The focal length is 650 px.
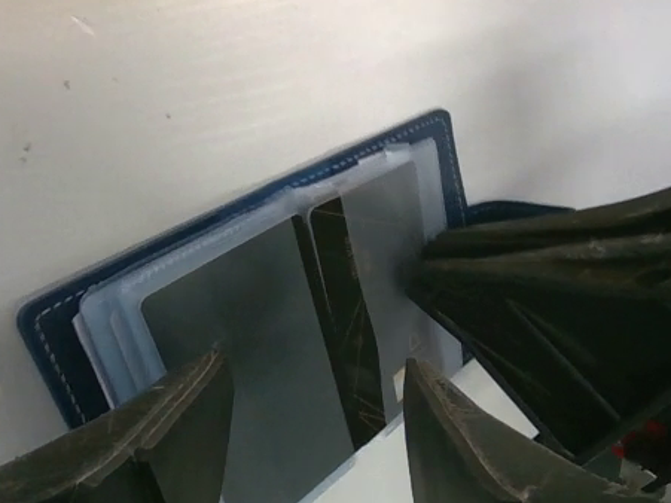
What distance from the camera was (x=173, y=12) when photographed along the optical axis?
164 millimetres

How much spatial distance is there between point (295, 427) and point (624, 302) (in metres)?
0.103

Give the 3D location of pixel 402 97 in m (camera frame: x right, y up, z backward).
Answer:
(0.022, 0.051, -0.221)

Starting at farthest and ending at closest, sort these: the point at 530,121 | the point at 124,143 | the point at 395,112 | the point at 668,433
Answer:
the point at 530,121
the point at 395,112
the point at 668,433
the point at 124,143

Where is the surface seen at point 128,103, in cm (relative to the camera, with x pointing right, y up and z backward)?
(-5.1, 3.6, -16.0)

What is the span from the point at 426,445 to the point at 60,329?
3.76 inches

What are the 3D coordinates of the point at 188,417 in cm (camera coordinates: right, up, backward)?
(-2.5, -2.8, -10.8)

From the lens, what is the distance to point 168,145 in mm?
169

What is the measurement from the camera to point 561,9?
271 millimetres

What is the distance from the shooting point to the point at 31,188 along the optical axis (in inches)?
5.84

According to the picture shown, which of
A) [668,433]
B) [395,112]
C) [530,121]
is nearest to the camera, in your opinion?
[668,433]

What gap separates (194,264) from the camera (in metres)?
0.168

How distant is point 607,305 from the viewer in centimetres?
18.1

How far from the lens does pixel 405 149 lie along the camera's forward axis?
0.726 ft

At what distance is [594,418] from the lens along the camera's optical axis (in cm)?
19.3

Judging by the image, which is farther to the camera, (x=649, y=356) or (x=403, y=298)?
(x=403, y=298)

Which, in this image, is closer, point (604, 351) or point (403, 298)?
point (604, 351)

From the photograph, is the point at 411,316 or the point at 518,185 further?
the point at 518,185

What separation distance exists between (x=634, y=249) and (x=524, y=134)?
0.329 feet

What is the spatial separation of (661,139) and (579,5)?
0.112 meters

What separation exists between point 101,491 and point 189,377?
5.0 cm

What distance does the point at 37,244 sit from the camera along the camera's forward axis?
5.95 inches

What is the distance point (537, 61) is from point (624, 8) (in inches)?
2.79
